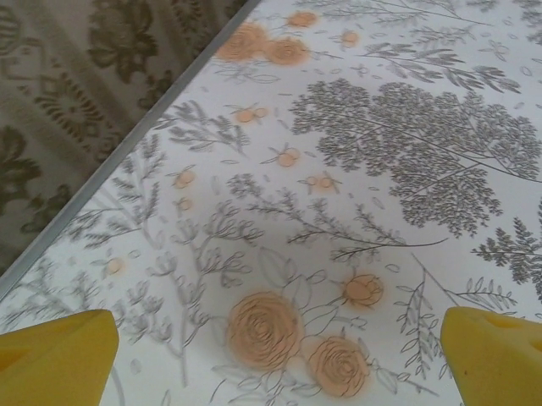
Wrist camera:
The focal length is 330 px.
(1) For this image, is the camera closer to the spot at pixel (149,111) or not, when compared with the spot at pixel (85,21)?
Solution: No.
(2) Let me know the depth of the spot at pixel (177,327).
Solution: About 176 mm.
(3) Given the spot at pixel (58,199) and the spot at pixel (168,149), return the one closer to the camera.
Solution: I'd say the spot at pixel (168,149).
(4) If I'm looking through this camera, how far away is the spot at pixel (49,236)?
Solution: 209 mm.
(5) Find the depth of the spot at pixel (66,31).
Solution: The camera is 222 mm from the spot at pixel (66,31).
